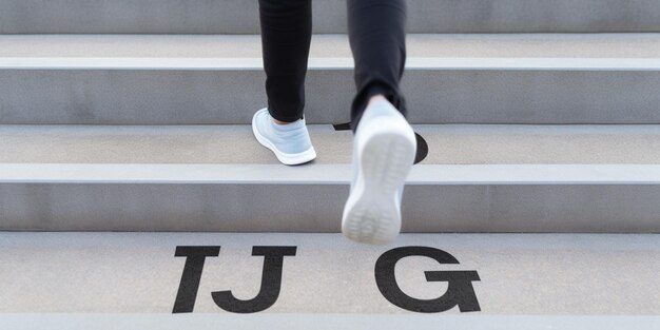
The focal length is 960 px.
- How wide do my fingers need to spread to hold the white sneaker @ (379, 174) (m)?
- 0.10 metres
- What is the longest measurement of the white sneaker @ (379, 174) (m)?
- 0.27 metres
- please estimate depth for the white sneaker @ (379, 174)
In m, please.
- 1.82 metres
